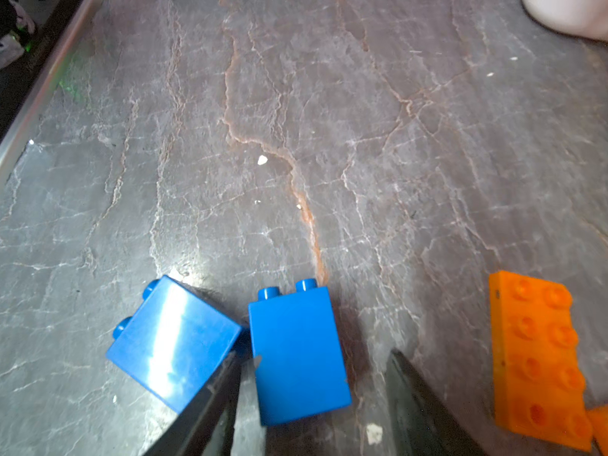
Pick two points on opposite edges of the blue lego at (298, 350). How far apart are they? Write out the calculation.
Actual span: about 3.0 cm
Edge pixels: (255, 359), (339, 342)
Span in the image = sqrt((339 - 255)^2 + (359 - 342)^2) = 86 px
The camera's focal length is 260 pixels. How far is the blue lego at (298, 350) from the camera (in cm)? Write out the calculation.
Depth = focal length * actual span / span in the image = 260 * 3.0 / 86 = 9.1 cm
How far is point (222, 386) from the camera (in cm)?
7.9
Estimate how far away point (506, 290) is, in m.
0.125
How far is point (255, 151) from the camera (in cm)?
16.3
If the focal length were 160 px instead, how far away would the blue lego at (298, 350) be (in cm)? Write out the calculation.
Depth = focal length * actual span / span in the image = 160 * 3.0 / 86 = 5.6 cm
